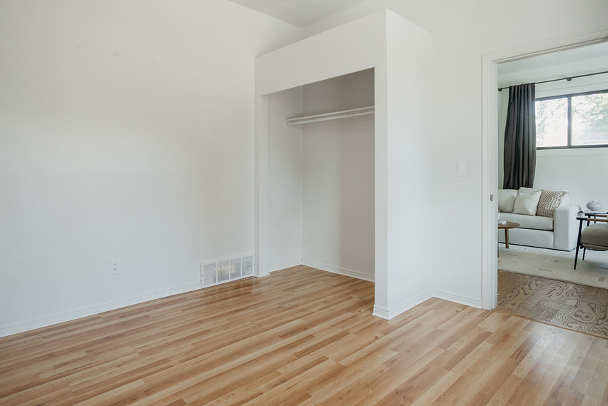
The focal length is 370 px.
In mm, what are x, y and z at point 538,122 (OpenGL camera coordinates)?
(4324, 1491, -6848)

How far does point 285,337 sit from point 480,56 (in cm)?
270

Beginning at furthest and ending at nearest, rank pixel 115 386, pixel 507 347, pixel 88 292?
pixel 88 292 > pixel 507 347 > pixel 115 386

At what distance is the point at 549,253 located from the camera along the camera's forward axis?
5298mm

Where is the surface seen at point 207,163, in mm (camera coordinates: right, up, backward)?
(-970, 402, -3685)

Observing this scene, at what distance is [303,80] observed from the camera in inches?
139

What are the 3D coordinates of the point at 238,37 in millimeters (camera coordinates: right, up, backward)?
(-698, 1767, -3918)

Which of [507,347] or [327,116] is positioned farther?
[327,116]

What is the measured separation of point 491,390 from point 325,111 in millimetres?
3251

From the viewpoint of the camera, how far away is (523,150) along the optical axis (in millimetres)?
6883

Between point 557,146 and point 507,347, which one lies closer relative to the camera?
point 507,347

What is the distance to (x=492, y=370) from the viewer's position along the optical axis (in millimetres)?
2109

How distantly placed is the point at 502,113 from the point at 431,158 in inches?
196

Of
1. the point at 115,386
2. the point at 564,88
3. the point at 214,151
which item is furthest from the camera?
the point at 564,88

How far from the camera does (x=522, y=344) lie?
2438 mm

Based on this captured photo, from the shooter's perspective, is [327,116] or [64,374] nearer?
[64,374]

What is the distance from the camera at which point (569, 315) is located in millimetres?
2949

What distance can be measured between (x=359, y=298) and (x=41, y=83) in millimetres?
3059

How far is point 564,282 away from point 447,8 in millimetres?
2971

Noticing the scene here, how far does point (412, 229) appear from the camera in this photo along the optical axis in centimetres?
319

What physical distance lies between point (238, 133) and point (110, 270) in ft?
6.01

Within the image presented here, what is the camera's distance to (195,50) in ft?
11.6

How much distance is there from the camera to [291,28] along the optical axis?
14.7ft
